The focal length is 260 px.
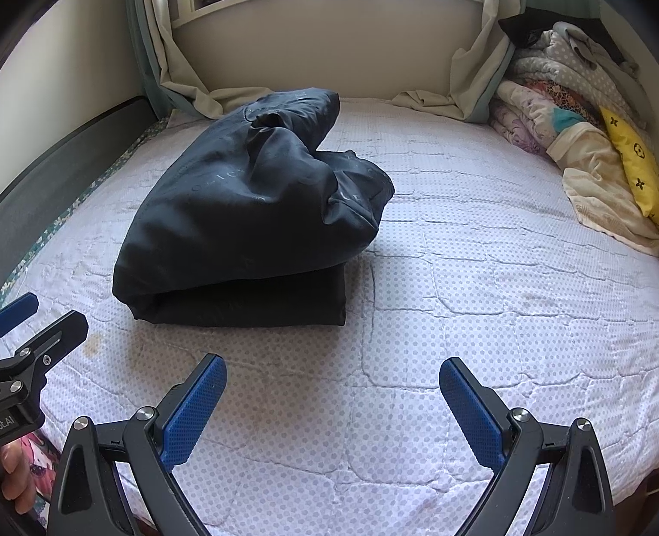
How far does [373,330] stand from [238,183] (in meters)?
0.17

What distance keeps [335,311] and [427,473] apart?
151mm

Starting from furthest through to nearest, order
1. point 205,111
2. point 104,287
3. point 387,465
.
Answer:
point 205,111 → point 104,287 → point 387,465

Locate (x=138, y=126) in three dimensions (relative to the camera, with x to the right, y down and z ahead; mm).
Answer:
(-866, -663, 842)

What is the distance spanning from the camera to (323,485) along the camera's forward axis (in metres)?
0.14

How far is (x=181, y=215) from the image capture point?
175mm

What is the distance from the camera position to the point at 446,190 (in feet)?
1.24

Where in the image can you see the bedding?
(566, 133)

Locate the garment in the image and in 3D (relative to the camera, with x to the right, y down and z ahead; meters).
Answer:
(247,214), at (-0.049, -0.033, 0.154)

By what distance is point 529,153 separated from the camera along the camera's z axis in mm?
515

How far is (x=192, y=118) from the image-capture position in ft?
2.84

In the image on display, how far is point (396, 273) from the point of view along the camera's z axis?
27.3cm

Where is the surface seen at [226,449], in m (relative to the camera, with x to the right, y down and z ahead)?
(-0.080, 0.139, 0.159)

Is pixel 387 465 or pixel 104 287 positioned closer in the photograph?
pixel 387 465

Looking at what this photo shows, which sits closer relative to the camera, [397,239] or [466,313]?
[466,313]

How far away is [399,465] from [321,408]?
0.243 feet

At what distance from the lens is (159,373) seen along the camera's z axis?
0.20 metres

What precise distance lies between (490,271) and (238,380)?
0.28m

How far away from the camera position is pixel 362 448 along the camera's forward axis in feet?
0.51
